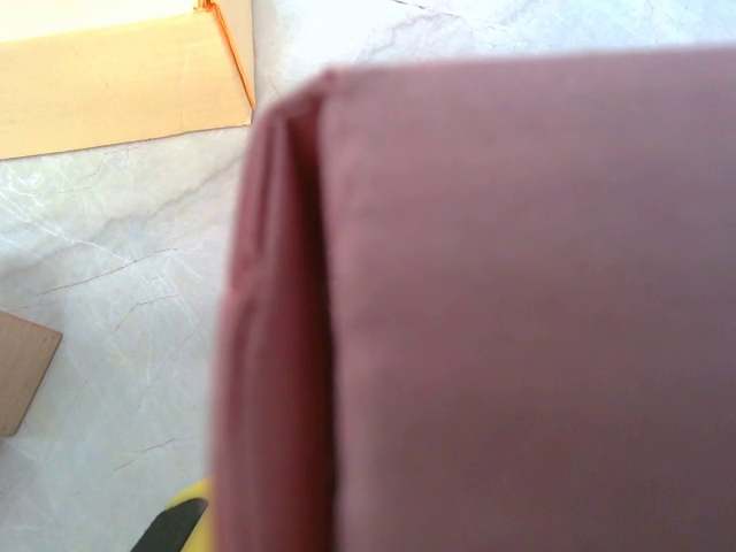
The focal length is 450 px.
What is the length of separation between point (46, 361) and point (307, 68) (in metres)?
0.128

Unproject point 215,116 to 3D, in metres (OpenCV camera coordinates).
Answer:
(-0.049, -0.055, 0.152)

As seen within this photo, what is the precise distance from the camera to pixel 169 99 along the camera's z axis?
144 millimetres

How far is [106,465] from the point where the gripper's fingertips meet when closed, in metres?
0.074

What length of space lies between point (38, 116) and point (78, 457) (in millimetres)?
107

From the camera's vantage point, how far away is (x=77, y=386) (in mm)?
127

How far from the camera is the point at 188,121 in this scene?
15.2cm

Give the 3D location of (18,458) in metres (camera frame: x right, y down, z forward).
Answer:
(-0.092, 0.049, 0.120)

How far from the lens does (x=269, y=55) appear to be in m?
0.168

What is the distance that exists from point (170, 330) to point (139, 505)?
0.046 metres

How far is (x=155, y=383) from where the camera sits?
125mm

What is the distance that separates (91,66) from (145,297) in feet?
0.227

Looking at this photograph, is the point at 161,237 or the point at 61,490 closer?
the point at 61,490

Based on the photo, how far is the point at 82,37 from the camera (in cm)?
12.3

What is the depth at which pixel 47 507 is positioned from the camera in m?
0.115

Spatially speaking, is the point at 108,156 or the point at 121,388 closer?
the point at 121,388

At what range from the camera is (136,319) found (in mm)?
133

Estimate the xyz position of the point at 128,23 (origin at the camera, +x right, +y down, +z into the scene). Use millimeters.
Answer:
(-63, -69, 121)

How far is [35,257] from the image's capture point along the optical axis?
14.3 centimetres

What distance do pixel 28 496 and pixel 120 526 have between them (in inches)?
1.07

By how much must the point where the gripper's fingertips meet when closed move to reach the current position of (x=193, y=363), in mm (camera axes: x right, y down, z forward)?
(-48, -11, 34)

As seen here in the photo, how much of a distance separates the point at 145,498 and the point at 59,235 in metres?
0.088

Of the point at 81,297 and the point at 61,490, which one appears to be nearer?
the point at 61,490

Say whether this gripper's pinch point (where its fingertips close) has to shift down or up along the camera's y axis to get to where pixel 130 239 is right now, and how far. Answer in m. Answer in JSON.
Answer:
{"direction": "up", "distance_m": 0.047}
